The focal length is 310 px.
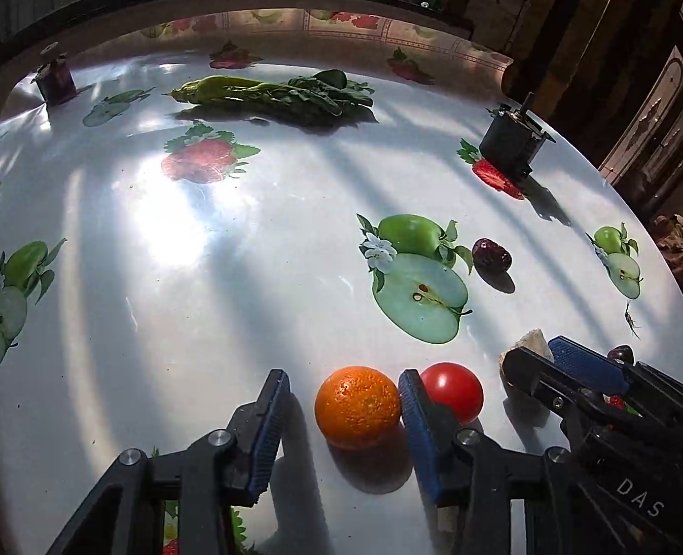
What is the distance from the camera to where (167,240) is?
155mm

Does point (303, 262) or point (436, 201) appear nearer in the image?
point (303, 262)

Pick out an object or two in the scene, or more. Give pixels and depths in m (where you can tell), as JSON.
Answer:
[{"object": "orange", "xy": [358, 407], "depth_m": 0.102}, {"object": "fruit-print tablecloth", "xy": [193, 269], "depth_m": 0.148}, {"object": "pepper", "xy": [218, 88], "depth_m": 0.234}, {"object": "small dark jar", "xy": [57, 79]}, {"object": "red tomato", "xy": [453, 392], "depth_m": 0.112}]

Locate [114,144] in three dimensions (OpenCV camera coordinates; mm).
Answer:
(-198, -120, 201)

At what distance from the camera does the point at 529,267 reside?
0.202 meters

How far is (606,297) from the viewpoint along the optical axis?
0.209 metres

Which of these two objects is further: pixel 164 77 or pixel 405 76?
pixel 405 76

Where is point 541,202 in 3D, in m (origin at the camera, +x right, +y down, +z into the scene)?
(0.204, -0.080, 0.267)

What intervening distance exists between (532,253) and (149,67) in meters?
0.533

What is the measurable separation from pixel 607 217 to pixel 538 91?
3.423 ft

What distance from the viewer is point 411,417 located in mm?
94

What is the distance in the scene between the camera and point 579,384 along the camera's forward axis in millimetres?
96

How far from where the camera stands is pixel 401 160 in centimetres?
24.3

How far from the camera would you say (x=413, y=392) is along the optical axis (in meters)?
0.100

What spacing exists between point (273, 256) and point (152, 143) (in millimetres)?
162

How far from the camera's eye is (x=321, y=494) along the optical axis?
0.334ft

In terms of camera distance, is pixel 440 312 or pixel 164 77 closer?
pixel 440 312

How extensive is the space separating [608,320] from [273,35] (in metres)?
0.542
